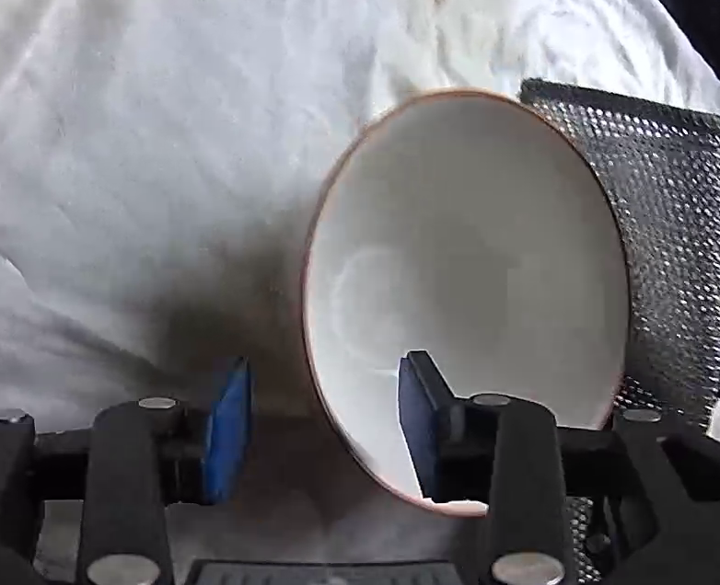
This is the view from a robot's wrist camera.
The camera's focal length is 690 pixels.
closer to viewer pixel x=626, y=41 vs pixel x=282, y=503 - Pixel x=282, y=503.
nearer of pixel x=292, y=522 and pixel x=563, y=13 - Pixel x=292, y=522.
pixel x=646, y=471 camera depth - 0.08 metres.
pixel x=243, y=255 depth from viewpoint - 0.21 metres.
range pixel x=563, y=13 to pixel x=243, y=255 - 0.20 metres.
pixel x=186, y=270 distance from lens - 0.20 metres.
